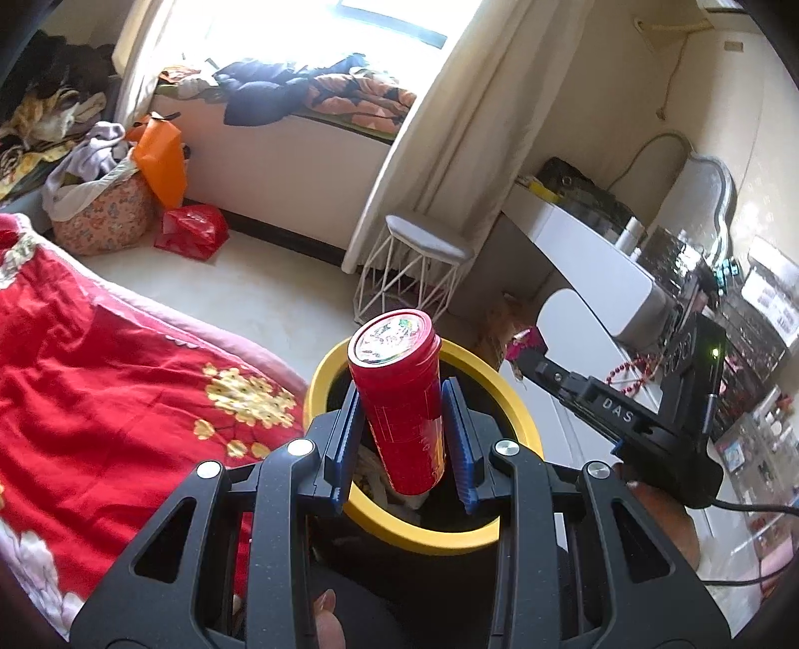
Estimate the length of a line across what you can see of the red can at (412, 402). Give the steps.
True size: about 2.9 cm
Opposite edges: (361, 404), (441, 402)
Apparent size = sqrt((441 - 361)^2 + (404 - 402)^2) = 80 px
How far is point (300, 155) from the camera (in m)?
1.184
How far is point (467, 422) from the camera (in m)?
0.090
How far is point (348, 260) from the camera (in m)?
1.194
